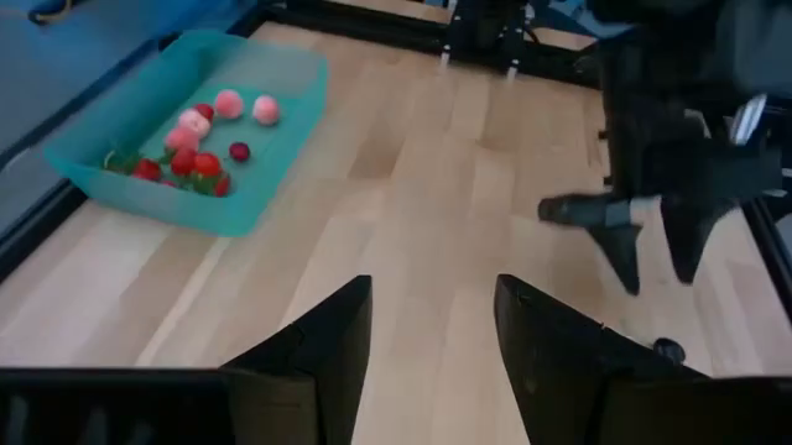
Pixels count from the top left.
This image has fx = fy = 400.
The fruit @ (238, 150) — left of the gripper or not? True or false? True
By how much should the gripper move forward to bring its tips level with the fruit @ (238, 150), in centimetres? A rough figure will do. 35
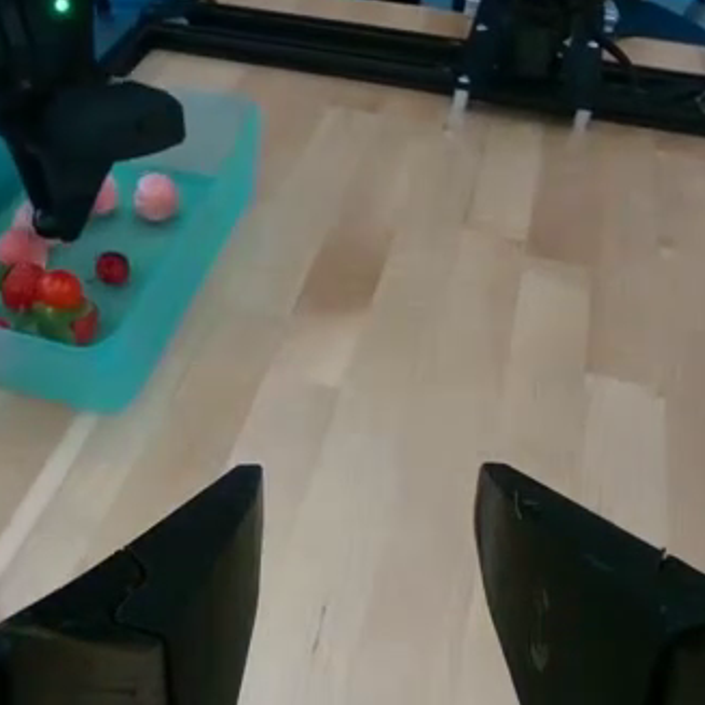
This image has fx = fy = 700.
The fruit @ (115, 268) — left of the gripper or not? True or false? True
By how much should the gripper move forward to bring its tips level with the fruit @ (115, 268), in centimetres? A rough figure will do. 36
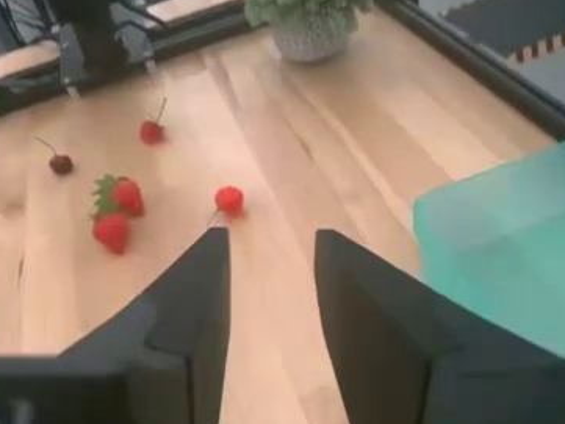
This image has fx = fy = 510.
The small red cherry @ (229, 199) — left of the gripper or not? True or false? True
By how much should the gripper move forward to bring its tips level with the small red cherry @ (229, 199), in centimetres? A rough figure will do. 31
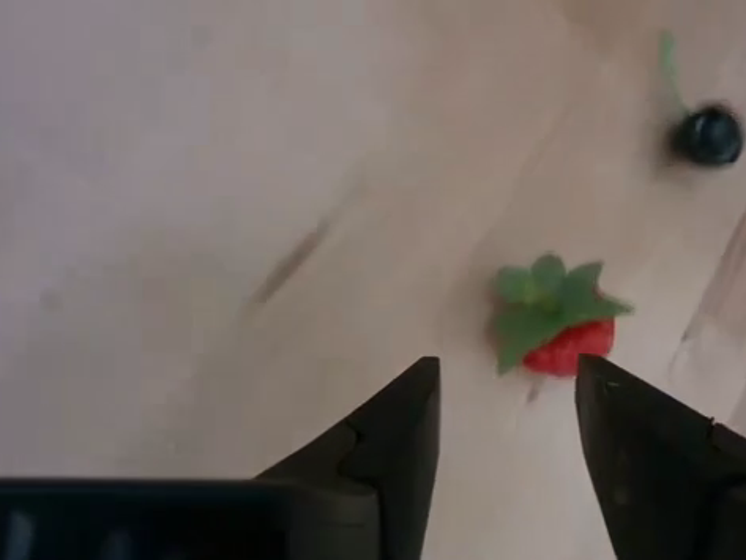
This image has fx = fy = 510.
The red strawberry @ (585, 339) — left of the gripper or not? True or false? False
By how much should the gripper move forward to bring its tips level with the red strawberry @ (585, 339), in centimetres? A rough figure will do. 4
